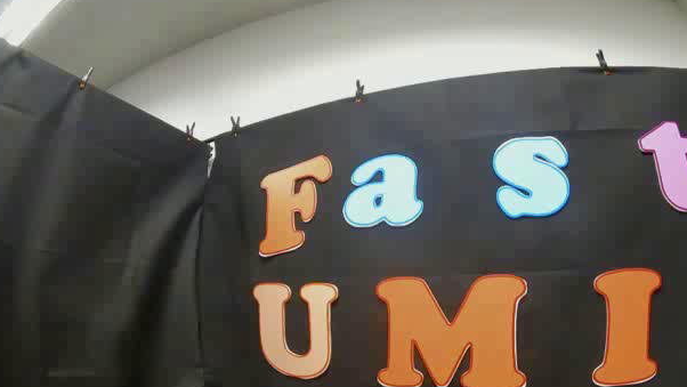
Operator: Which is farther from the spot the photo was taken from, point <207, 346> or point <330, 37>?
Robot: Point <330, 37>.
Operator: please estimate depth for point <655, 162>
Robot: About 71 centimetres.
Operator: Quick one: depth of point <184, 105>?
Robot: About 222 centimetres.
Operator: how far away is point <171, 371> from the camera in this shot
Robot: About 102 centimetres.
